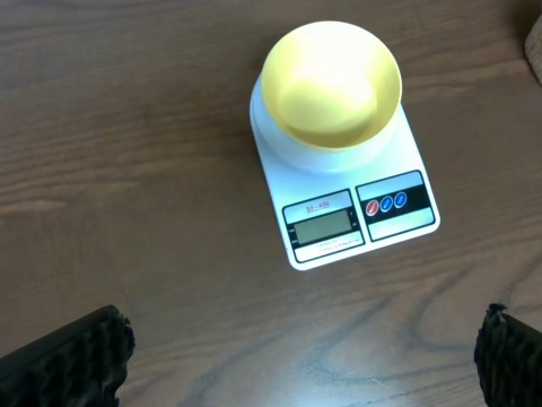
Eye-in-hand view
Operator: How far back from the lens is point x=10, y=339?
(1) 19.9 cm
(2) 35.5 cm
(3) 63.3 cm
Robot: (2)
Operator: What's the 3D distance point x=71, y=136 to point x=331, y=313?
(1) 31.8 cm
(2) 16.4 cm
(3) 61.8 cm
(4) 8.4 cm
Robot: (1)
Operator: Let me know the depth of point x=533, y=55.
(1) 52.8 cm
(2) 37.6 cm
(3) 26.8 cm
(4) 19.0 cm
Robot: (2)
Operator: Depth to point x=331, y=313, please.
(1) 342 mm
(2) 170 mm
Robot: (1)
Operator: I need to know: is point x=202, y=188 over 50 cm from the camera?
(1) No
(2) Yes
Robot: (1)
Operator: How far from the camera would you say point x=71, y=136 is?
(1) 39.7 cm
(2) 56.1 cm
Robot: (1)
